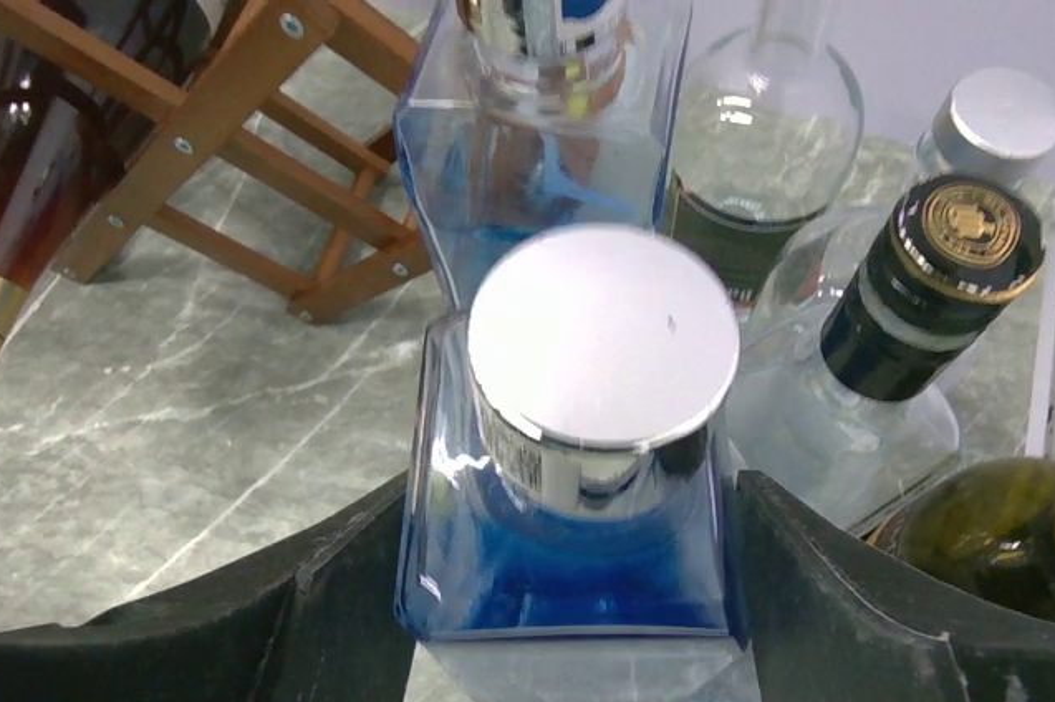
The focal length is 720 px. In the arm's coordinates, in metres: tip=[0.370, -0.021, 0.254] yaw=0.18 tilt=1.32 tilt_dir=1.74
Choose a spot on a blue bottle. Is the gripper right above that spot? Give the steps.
Blue bottle: at (600, 340)
Going straight down, the gripper lands at: (584, 484)
Gap right in the image ≈ 0.003 m
Gap up in the image ≈ 0.000 m
Image right, in the arm's axes = (cos(yaw), sin(yaw)) = (cos(0.18), sin(0.18)) = (0.984, 0.179)
Image up, in the arm's axes = (-sin(yaw), cos(yaw)) = (-0.179, 0.984)
Move = gap right * image right + gap up * image up = 0.003 * (0.984, 0.179) + 0.000 * (-0.179, 0.984) = (0.003, 0.001) m
Goal = tip + move = (0.370, -0.021) + (0.003, 0.001) = (0.373, -0.020) m
Distance to move = sqrt(0.003^2 + 0.001^2) = 0.003 m
Lined up (within 0.02 m)? 0.003 < 0.02, so yes
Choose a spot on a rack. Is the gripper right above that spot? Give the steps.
Rack: at (181, 125)
Going straight down, the gripper lands at: (584, 484)
Gap right in the image ≈ -0.169 m
Gap up in the image ≈ 0.176 m
Image right, in the arm's axes = (cos(yaw), sin(yaw)) = (cos(0.18), sin(0.18)) = (0.984, 0.179)
Image up, in the arm's axes = (-sin(yaw), cos(yaw)) = (-0.179, 0.984)
Move = gap right * image right + gap up * image up = -0.169 * (0.984, 0.179) + 0.176 * (-0.179, 0.984) = (-0.198, 0.143) m
Goal = tip + move = (0.370, -0.021) + (-0.198, 0.143) = (0.172, 0.122) m
Distance to move = sqrt((-0.198)^2 + 0.143^2) = 0.244 m
Lined up (within 0.02 m)? 0.244 >= 0.02, so no
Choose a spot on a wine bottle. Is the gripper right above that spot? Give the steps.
Wine bottle: at (38, 184)
Going straight down, the gripper lands at: (584, 484)
Gap right in the image ≈ -0.241 m
Gap up in the image ≈ 0.167 m
Image right, in the arm's axes = (cos(yaw), sin(yaw)) = (cos(0.18), sin(0.18)) = (0.984, 0.179)
Image up, in the arm's axes = (-sin(yaw), cos(yaw)) = (-0.179, 0.984)
Move = gap right * image right + gap up * image up = -0.241 * (0.984, 0.179) + 0.167 * (-0.179, 0.984) = (-0.267, 0.121) m
Goal = tip + move = (0.370, -0.021) + (-0.267, 0.121) = (0.103, 0.100) m
Distance to move = sqrt((-0.267)^2 + 0.121^2) = 0.293 m
Lined up (within 0.02 m)? 0.293 >= 0.02, so no
